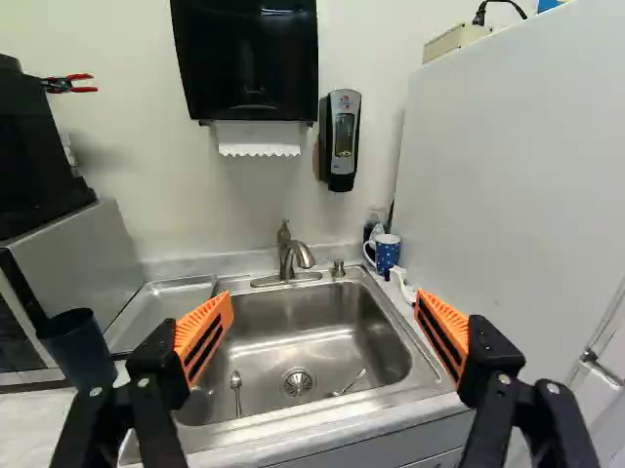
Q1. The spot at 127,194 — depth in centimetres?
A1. The camera is 69.8 centimeters from the spot at 127,194.

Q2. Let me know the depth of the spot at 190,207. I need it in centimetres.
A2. 75.2 centimeters or so.

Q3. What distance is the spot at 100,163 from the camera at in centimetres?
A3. I'd say 65.1 centimeters.

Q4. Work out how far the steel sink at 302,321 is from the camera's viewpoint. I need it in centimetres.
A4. It's 81.3 centimeters away.

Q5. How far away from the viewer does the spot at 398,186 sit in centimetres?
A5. Maybe 78.9 centimeters.

